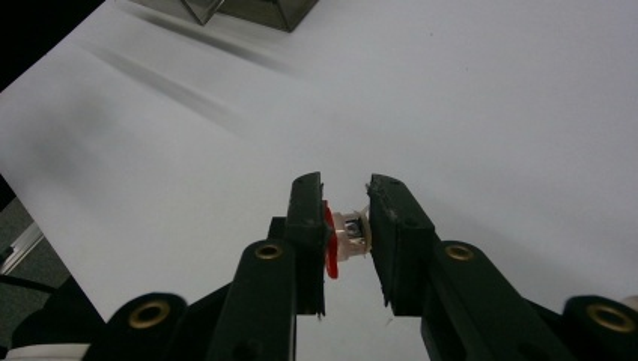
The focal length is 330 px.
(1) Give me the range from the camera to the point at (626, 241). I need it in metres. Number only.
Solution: 0.168
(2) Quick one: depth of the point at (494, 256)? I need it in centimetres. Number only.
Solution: 18.1
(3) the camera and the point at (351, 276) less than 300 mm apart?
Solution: yes
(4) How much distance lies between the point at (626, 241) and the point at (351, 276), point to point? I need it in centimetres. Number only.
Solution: 14.5
